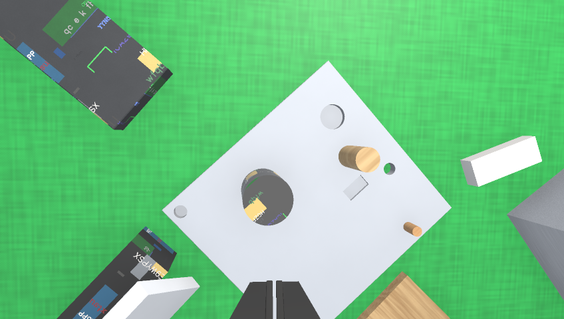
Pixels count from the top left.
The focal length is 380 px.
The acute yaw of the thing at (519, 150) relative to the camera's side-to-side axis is 20°.
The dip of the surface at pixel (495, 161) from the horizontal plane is 0°.
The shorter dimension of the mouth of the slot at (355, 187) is 1.2 centimeters.
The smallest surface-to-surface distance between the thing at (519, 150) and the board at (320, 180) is 3.1 centimeters.
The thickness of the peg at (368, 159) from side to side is 2.1 centimeters.
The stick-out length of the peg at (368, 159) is 5.1 centimeters.
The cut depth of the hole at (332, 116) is 0.7 centimeters.
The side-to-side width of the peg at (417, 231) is 0.9 centimeters.
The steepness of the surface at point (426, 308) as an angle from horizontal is 0°.
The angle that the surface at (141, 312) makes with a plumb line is 27°.
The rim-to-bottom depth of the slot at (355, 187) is 0.3 centimeters.
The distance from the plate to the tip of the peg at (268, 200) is 5.7 centimeters.
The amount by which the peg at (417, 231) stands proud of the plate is 1.9 centimeters.
